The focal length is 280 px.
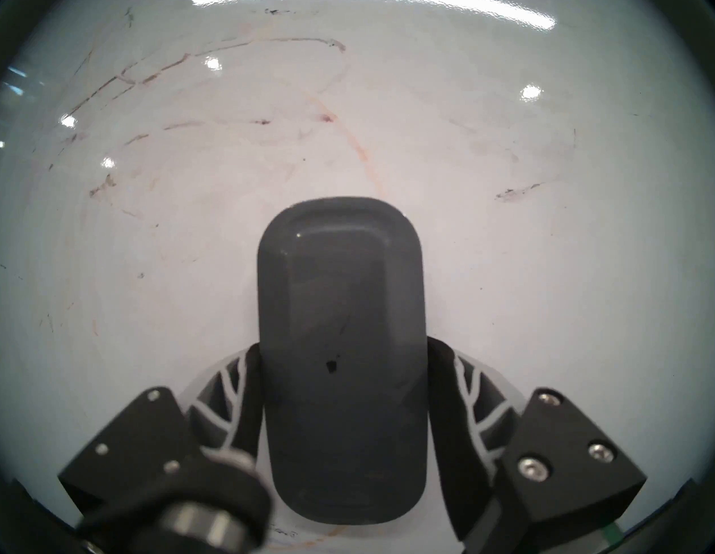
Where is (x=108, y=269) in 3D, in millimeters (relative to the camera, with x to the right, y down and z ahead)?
(-127, -4, 122)

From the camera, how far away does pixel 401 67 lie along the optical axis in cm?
11.6

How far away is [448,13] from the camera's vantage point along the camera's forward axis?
4.50 inches

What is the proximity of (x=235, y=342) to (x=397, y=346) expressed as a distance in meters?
0.07

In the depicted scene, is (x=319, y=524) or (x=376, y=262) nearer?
(x=376, y=262)

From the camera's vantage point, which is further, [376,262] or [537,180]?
[537,180]

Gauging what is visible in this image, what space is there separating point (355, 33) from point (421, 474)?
0.633 feet

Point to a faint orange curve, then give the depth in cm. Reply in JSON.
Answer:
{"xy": [358, 149], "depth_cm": 11.7}

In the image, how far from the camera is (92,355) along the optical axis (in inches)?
4.82

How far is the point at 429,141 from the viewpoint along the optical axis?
0.12 metres

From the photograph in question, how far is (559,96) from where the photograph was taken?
0.369ft

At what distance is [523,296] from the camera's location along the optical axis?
0.11 meters

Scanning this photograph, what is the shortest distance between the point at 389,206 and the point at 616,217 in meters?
0.11

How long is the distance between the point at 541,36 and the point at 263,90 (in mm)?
146

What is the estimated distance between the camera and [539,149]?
0.372 ft

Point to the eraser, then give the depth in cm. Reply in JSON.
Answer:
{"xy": [342, 330], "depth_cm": 9.2}

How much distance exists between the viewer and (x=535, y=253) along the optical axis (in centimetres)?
11.4

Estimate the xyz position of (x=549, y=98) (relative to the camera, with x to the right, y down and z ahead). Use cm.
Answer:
(9.2, -8.5, 11.3)
